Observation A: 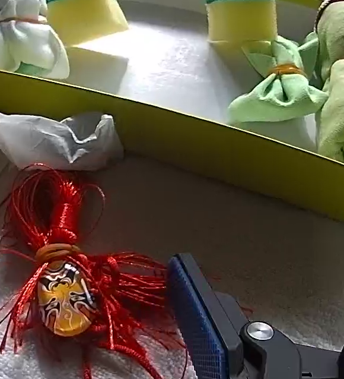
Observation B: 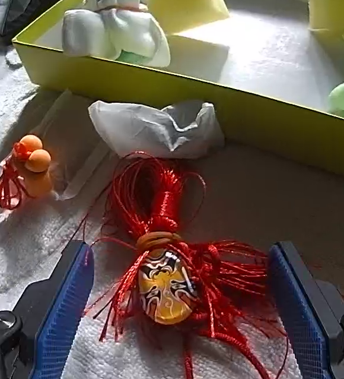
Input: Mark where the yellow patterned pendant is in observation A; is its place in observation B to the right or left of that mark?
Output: right
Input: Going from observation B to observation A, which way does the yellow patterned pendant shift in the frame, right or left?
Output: left
